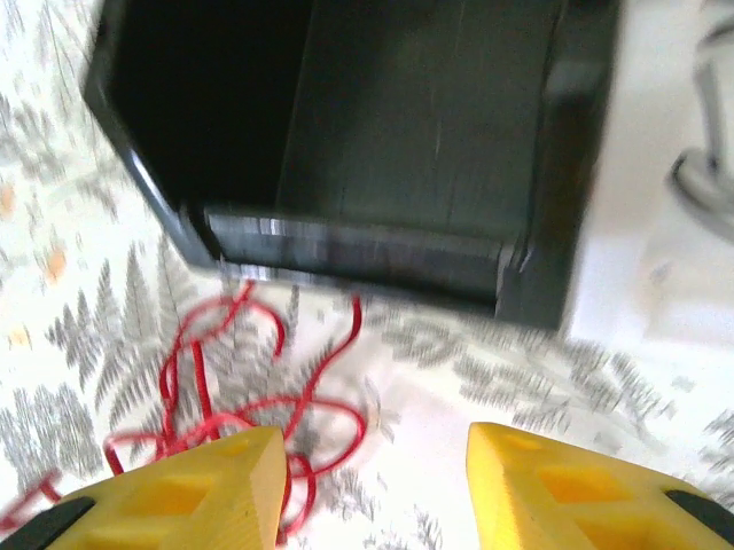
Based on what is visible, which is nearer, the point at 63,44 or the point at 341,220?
the point at 341,220

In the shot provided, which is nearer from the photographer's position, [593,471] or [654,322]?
[593,471]

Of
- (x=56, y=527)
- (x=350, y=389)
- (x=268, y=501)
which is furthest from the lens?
(x=350, y=389)

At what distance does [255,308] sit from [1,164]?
19.1 centimetres

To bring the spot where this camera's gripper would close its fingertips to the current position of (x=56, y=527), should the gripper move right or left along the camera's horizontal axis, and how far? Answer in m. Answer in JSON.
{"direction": "left", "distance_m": 0.042}

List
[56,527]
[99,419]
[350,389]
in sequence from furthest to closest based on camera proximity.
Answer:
[99,419], [350,389], [56,527]

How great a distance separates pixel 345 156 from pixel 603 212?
0.330 feet

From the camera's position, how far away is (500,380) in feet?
0.47

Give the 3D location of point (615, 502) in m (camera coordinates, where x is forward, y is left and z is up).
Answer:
(0.061, -0.034, -0.032)

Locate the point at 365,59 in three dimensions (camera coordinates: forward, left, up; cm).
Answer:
(16.9, 0.2, 8.2)

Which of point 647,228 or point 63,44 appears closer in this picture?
point 647,228

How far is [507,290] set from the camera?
10.6cm

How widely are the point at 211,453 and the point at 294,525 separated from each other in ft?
0.34

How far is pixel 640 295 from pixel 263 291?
0.429ft

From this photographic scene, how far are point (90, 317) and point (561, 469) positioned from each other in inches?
8.54

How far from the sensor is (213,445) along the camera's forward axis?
3.18 inches

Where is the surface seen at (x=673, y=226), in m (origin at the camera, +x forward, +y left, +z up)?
(0.090, -0.061, 0.010)

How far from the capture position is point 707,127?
0.417ft

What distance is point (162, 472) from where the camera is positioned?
0.234 ft

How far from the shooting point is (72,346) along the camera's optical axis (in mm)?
214

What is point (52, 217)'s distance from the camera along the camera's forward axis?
229mm

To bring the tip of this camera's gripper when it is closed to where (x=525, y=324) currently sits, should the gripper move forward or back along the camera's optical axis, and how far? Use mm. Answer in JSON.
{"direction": "forward", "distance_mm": 18}

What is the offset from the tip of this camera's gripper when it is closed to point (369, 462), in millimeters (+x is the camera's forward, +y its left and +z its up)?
(63, 1, -30)

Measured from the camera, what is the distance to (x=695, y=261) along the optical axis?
3.67 inches

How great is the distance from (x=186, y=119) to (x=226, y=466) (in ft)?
0.34

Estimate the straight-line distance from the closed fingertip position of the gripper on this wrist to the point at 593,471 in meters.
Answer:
0.04

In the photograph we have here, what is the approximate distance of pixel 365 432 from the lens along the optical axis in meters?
0.16
